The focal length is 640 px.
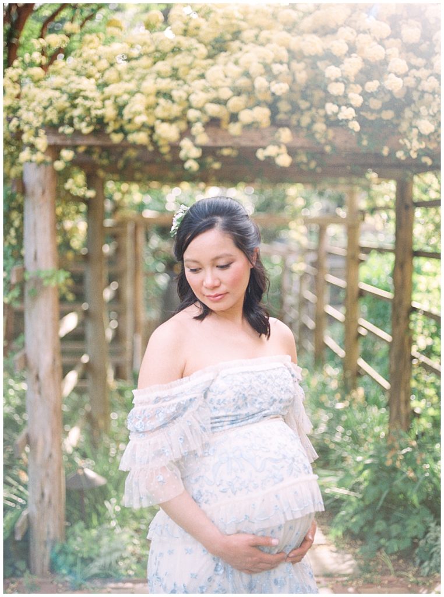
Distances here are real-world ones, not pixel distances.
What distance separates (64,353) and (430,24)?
4.73 m

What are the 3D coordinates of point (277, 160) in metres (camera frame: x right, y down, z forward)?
(0.25, -0.63, 2.92)

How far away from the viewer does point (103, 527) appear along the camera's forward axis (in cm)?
365

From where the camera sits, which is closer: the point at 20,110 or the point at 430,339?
the point at 20,110

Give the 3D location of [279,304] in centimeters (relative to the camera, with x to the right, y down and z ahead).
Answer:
(102, 10, 1138)

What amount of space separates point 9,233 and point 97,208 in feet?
5.58

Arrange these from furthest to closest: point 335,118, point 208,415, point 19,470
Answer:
point 19,470 > point 335,118 > point 208,415

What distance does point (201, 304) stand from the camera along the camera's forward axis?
1.88 m

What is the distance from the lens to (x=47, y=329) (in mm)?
3396

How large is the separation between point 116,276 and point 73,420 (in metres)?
2.41

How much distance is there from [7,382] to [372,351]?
390cm

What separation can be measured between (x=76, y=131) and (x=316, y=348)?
5.43 meters

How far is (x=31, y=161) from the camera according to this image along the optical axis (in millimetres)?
3250

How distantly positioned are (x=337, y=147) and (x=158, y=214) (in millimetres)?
5360

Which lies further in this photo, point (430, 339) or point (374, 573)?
point (430, 339)

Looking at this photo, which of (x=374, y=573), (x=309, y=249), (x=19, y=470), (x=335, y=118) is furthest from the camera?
(x=309, y=249)

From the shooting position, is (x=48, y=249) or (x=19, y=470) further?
(x=19, y=470)

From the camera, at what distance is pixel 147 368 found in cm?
173

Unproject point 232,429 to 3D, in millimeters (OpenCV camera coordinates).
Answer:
(28, 364, 1778)

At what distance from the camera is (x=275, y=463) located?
176 centimetres

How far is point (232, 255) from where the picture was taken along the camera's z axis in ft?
5.81

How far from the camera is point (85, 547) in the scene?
3434mm

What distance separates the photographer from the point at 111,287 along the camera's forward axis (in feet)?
24.6
